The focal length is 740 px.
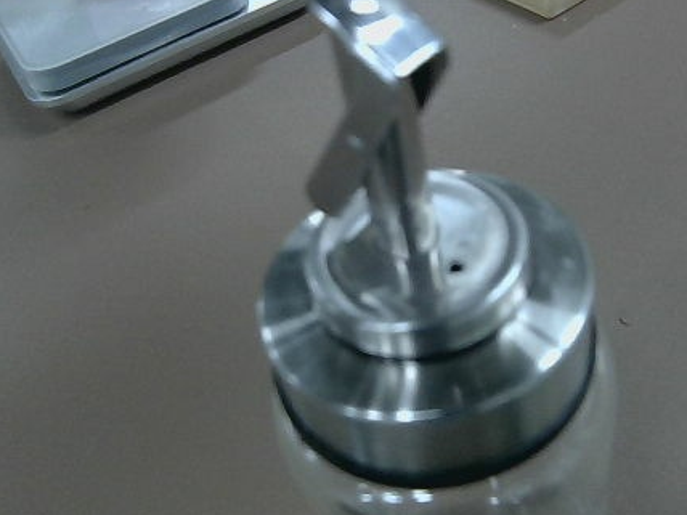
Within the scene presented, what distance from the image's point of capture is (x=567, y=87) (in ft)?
1.31

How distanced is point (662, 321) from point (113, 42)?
348 mm

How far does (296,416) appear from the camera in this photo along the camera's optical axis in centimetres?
11.1

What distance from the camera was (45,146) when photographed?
459mm

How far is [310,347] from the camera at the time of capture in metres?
0.11

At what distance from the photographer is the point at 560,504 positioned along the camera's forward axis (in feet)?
0.38

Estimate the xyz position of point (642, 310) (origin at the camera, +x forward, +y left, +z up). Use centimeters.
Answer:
(29.3, -12.2, -2.2)

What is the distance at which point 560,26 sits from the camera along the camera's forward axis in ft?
1.44

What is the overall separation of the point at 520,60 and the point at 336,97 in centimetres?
11.0

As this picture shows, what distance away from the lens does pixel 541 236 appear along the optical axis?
0.11 meters

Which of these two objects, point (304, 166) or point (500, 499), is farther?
point (304, 166)

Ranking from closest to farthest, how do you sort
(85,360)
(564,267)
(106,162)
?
(564,267)
(85,360)
(106,162)

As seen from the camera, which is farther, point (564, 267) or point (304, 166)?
point (304, 166)

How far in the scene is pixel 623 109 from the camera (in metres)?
0.38

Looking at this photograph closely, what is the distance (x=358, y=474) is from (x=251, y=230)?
274 millimetres

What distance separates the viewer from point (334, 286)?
0.10 metres

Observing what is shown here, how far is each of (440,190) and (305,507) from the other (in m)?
0.19

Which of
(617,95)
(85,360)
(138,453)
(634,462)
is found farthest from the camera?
(617,95)

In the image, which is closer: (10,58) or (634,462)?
(634,462)

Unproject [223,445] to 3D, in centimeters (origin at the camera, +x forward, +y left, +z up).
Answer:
(29.4, 4.6, -7.2)

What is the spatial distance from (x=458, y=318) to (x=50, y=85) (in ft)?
1.36

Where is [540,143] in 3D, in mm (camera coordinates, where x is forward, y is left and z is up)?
(373, -101, 59)

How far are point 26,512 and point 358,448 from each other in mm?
235
